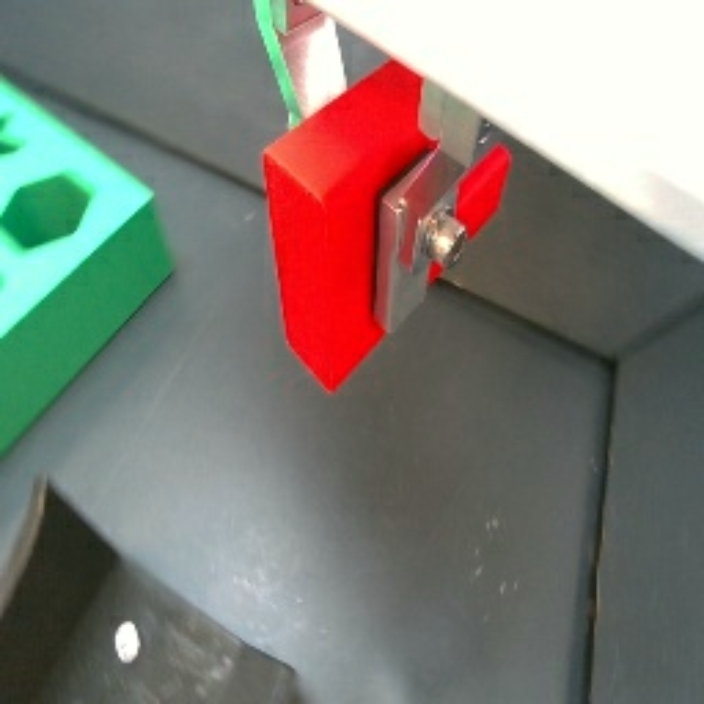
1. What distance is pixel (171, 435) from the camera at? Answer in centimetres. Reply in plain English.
In camera coordinates, pixel (171, 435) has a depth of 24.6 cm.
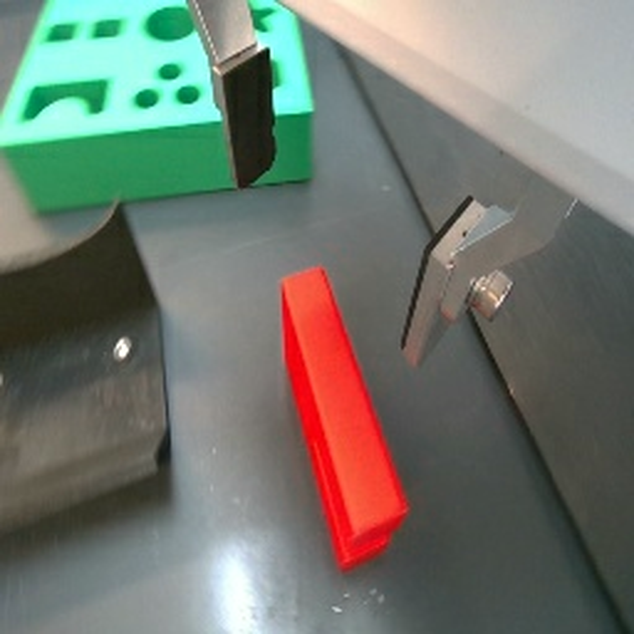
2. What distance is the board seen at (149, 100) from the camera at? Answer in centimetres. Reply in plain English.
In camera coordinates, the board seen at (149, 100) has a depth of 30.7 cm.
